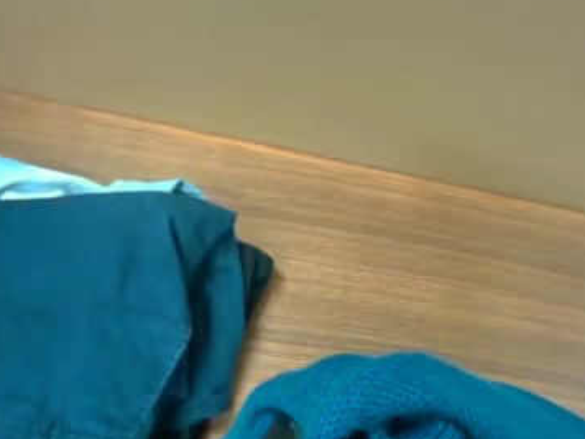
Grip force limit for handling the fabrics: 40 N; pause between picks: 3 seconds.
Tell me the distance from the viewpoint to pixel (181,66). Measure in cm.
57.2

How much farther off is pixel (33,96) than pixel (102,397)? Measure in cm.
26.5

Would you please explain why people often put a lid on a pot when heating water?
A lid keeps heat in, so the water boils sooner.

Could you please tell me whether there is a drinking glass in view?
No, there is no drinking glass in view.

is pixel (86,342) further away than 30 centimeters from cam
Return a boolean.
True

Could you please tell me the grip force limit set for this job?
40 N

Order pixel (331,181) and the pale garment seen at (41,178) by distance to the camera: which is closest?
pale garment seen at (41,178)

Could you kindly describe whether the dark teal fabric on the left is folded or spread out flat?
The dark teal fabric on the left is folded.

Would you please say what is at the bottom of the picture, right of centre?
It is a teal, knitted-looking piece of fabric.

